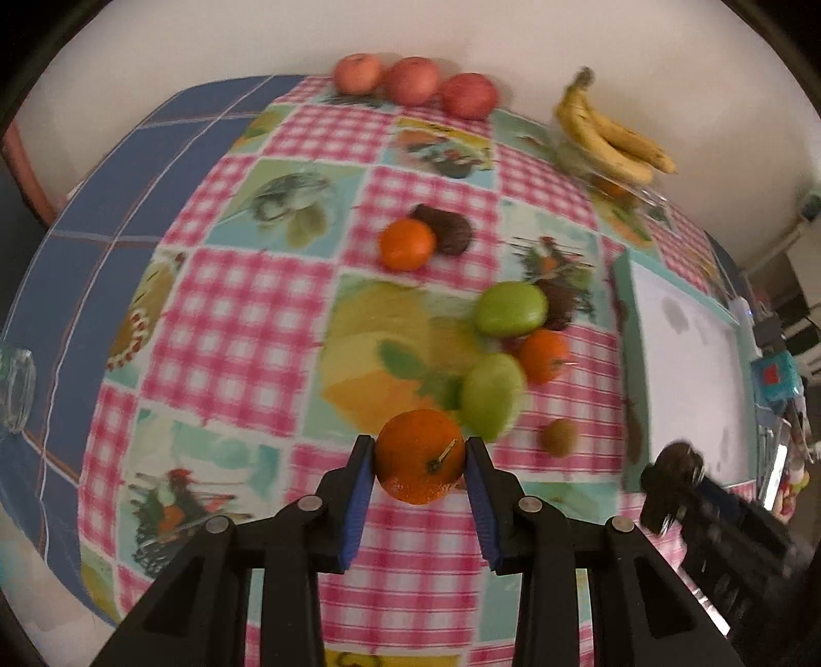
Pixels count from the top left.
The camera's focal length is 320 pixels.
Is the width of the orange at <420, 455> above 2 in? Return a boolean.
false

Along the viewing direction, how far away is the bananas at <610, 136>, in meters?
0.27 m

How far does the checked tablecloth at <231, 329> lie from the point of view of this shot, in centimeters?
18 cm

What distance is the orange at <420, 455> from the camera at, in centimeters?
10 cm

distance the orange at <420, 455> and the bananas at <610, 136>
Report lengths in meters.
0.45 m

